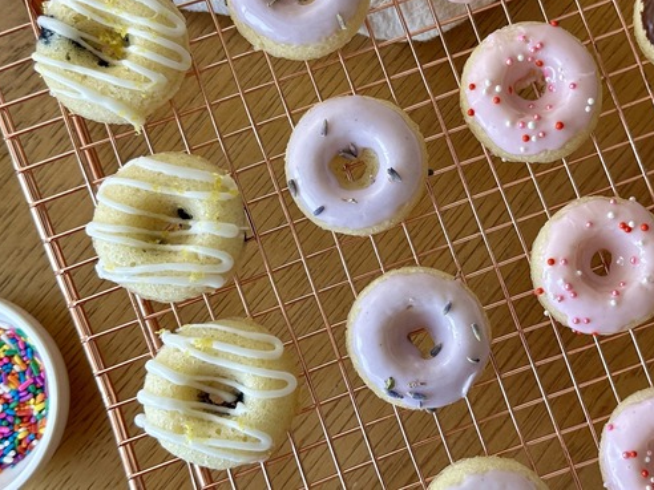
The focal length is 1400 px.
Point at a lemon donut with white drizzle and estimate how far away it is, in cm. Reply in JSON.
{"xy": [219, 393], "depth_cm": 48.9}
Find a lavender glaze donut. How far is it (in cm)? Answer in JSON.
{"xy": [396, 347], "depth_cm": 49.4}
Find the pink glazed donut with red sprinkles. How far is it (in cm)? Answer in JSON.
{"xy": [602, 286], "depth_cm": 49.5}
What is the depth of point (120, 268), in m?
0.481
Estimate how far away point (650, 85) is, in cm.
53.9
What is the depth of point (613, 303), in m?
0.487
